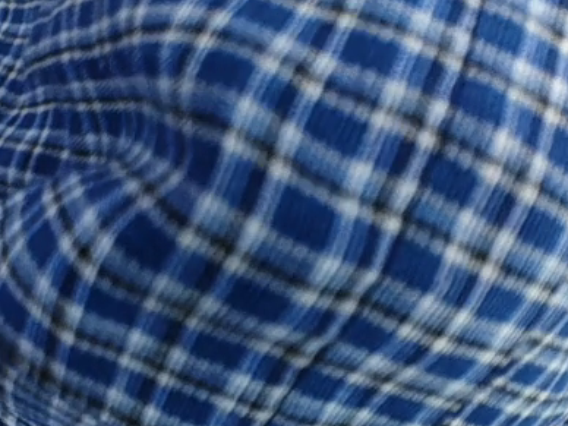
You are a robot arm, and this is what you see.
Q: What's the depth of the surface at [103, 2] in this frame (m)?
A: 0.064 meters.
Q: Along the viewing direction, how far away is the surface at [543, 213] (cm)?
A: 5.1 centimeters.
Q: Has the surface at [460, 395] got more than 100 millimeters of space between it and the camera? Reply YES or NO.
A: NO.
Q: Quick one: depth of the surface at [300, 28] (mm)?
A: 52 millimeters.
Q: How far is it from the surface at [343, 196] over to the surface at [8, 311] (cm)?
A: 4.5 centimeters.
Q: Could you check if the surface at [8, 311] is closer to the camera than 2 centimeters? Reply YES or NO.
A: NO.
